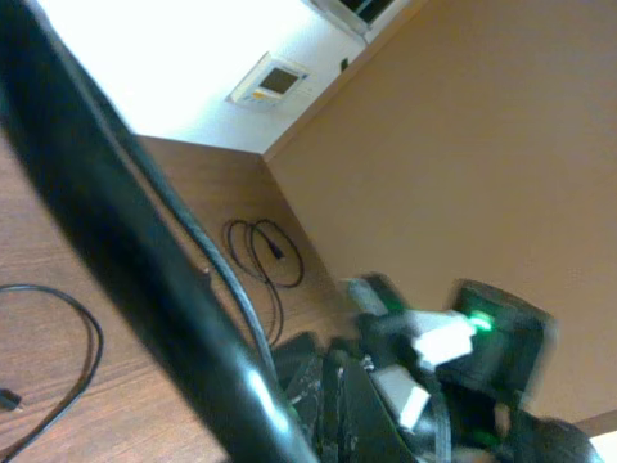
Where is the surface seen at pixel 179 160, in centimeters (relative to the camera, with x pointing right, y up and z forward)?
(-25.2, 14.0, 84.1)

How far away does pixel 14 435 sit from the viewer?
1.389 feet

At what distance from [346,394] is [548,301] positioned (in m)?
0.814

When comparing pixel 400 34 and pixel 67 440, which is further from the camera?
pixel 400 34

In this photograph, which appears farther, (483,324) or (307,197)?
(307,197)

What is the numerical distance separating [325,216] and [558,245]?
49.9 centimetres

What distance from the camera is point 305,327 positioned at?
2.690 feet

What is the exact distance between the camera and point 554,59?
2.404 ft

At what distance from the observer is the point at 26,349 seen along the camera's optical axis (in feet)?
1.549

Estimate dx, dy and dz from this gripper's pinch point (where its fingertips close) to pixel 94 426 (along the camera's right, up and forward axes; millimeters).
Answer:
(-241, -181, 379)

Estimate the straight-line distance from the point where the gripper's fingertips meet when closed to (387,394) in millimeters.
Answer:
145

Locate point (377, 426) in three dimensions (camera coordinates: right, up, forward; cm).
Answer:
(1.1, -3.0, 6.3)

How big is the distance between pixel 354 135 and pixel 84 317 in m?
0.655

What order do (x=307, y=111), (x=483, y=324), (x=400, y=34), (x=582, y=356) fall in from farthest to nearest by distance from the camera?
1. (x=307, y=111)
2. (x=400, y=34)
3. (x=582, y=356)
4. (x=483, y=324)

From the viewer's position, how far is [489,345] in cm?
26.1

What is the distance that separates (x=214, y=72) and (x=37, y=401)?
0.559m

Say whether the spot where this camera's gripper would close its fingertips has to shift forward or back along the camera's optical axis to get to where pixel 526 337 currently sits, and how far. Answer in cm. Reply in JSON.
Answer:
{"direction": "forward", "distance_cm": 16.1}

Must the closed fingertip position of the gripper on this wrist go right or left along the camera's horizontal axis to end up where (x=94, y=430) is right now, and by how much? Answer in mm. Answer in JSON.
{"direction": "left", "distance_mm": 240}

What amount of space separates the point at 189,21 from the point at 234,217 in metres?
0.365

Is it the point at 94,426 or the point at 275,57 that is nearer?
the point at 94,426

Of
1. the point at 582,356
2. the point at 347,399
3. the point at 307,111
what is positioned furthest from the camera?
the point at 307,111

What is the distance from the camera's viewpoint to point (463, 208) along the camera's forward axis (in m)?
0.826

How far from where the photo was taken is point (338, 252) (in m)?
0.984

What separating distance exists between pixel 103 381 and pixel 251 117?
0.605m

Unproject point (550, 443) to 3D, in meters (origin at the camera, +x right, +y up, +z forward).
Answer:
(0.159, -0.139, 0.260)

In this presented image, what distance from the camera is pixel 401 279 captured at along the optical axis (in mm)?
902

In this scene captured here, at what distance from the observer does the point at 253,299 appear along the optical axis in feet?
2.506
